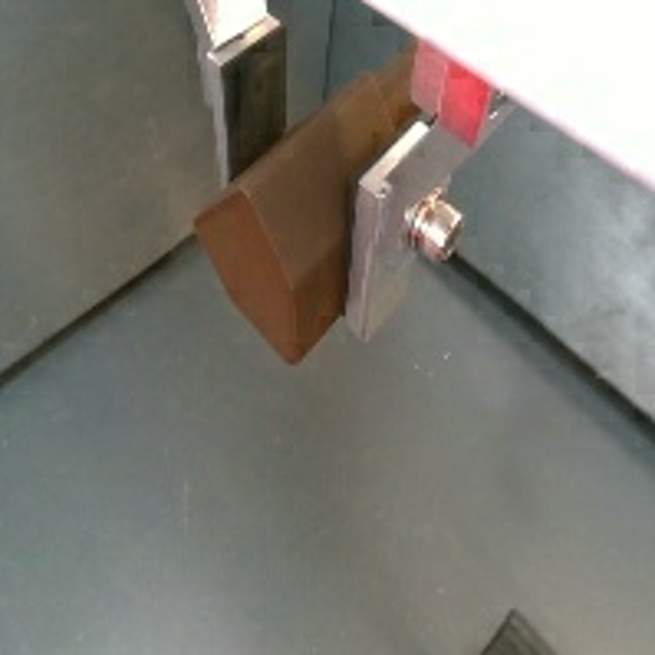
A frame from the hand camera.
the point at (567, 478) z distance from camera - 9.6 inches.
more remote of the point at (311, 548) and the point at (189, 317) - The point at (189, 317).
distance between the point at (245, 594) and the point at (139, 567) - 1.7 inches.
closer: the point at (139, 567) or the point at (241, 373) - The point at (139, 567).
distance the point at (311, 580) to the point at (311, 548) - 0.4 inches.
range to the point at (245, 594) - 7.9 inches.
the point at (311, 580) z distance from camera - 8.2 inches.
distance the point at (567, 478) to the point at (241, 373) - 6.2 inches.
